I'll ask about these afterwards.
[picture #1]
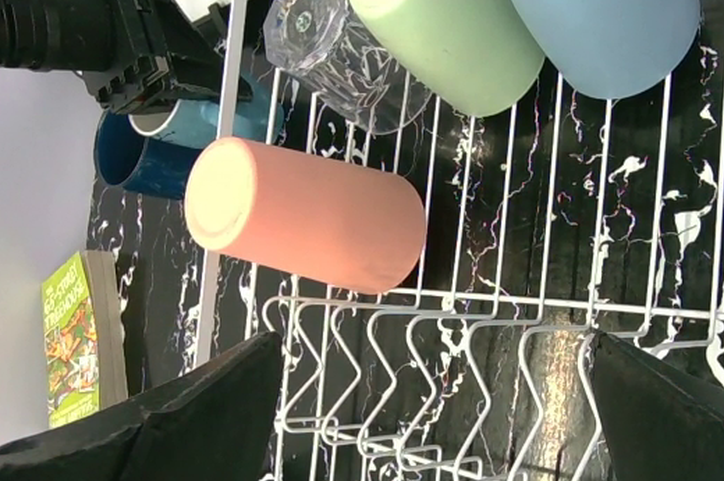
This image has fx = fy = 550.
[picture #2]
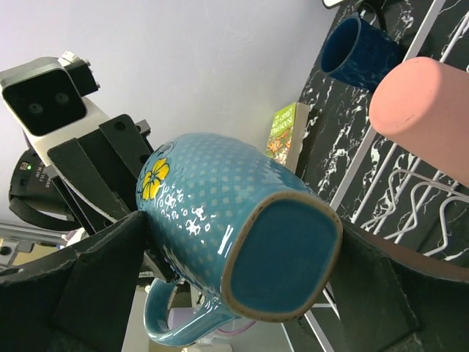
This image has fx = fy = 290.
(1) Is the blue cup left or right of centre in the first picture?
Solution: left
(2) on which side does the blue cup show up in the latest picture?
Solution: right
